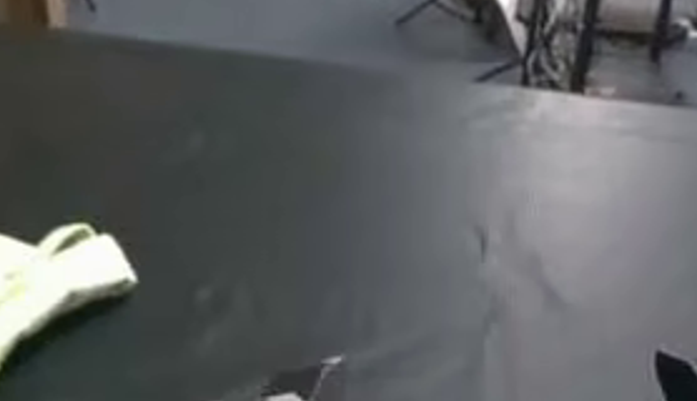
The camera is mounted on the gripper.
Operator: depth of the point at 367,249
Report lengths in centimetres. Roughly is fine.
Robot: Roughly 43 cm.
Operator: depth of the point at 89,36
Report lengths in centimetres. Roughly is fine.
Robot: Roughly 69 cm.
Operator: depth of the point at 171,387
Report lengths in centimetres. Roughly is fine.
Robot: Roughly 34 cm.
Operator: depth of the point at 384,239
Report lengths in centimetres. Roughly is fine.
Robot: Roughly 44 cm.
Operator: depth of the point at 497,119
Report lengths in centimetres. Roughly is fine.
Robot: Roughly 58 cm.
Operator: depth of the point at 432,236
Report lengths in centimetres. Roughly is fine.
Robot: Roughly 44 cm.
